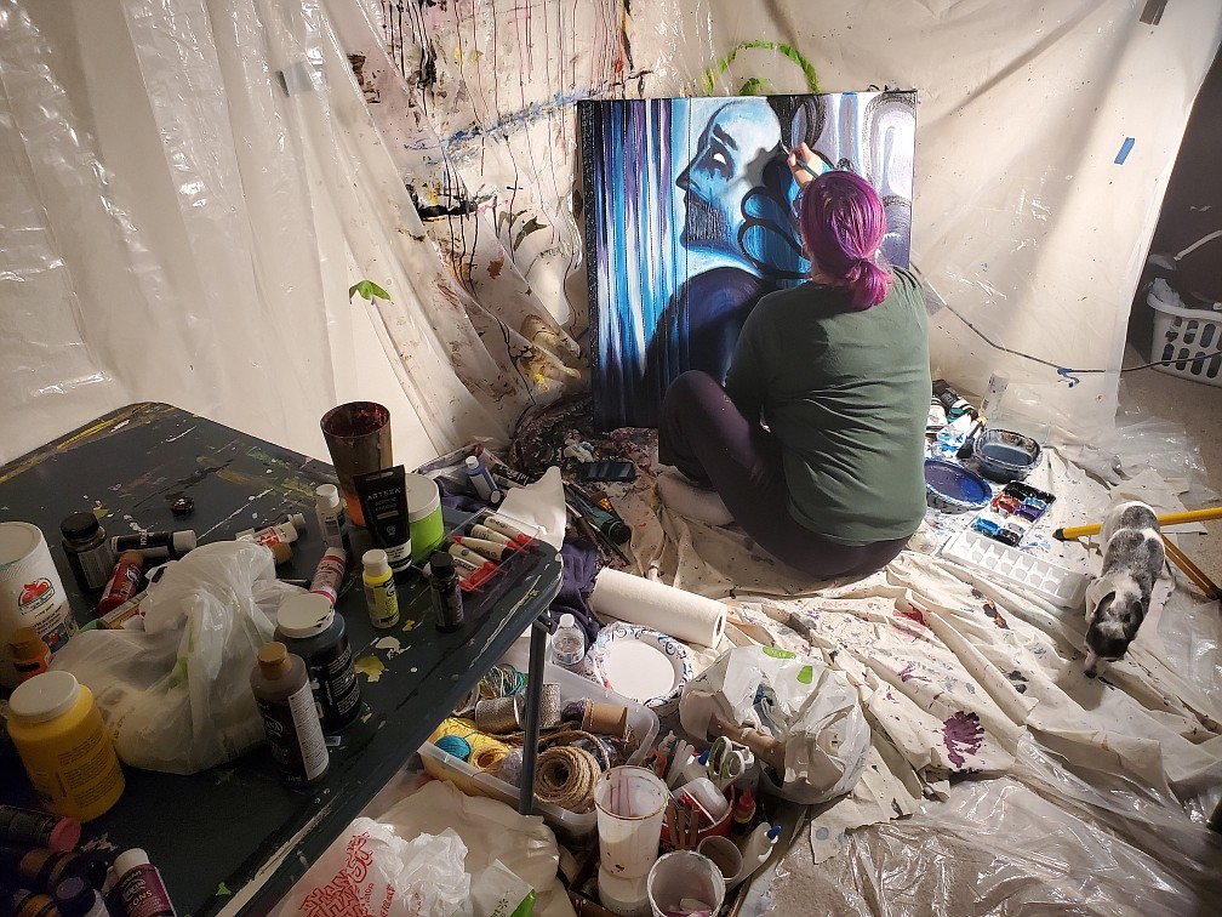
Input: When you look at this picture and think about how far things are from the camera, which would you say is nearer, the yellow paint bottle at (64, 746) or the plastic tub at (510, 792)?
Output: Going with the yellow paint bottle.
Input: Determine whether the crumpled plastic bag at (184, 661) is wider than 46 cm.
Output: No.
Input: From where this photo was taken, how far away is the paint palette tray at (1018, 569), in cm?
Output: Estimated at 242.9 cm.
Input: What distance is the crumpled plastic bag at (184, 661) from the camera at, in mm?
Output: It's about 1086 mm away.
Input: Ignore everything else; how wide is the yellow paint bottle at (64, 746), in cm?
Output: 8.8 cm wide.
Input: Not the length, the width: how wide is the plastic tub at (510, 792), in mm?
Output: The plastic tub at (510, 792): about 386 mm.
